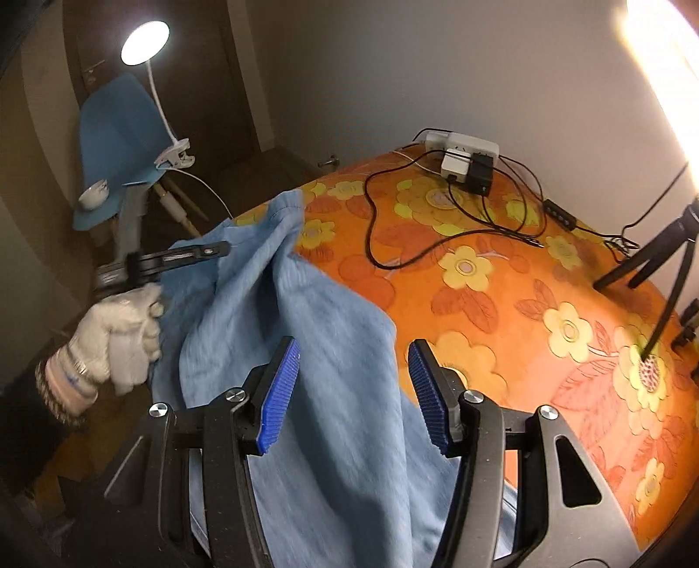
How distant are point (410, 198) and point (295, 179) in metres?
0.93

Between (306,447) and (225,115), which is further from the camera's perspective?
(225,115)

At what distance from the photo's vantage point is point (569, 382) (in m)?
0.18

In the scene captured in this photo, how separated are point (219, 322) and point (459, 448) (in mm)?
247

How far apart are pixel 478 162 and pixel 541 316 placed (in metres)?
0.27

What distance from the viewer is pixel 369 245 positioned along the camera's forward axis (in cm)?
33.0

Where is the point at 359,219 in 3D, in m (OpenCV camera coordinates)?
(0.012, -0.078, 0.368)

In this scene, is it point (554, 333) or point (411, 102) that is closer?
point (554, 333)

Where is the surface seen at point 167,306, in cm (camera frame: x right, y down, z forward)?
(-22.2, 3.7, 26.9)

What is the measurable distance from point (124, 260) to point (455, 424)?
10.41 inches

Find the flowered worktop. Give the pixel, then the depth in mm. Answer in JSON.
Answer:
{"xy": [503, 306], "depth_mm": 250}

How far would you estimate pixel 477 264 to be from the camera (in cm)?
29.4

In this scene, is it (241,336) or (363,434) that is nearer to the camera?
(363,434)

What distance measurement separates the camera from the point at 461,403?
7.4 cm

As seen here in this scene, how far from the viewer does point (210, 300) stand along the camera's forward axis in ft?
0.88

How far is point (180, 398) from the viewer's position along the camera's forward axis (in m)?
0.20

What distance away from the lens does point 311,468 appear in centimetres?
16.1

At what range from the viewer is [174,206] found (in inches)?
27.82
